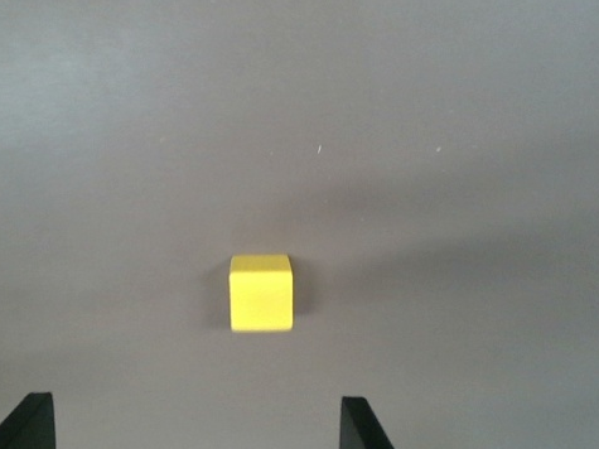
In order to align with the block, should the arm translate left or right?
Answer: The answer is right.
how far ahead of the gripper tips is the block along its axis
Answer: I'd say 219 millimeters.
